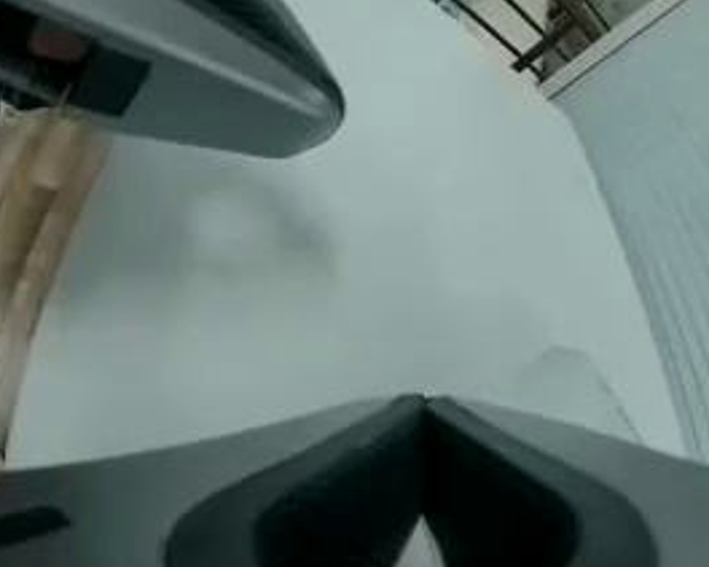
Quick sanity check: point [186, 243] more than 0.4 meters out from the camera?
no

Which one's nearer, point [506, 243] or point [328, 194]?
point [328, 194]

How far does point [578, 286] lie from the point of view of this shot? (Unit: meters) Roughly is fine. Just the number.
0.39

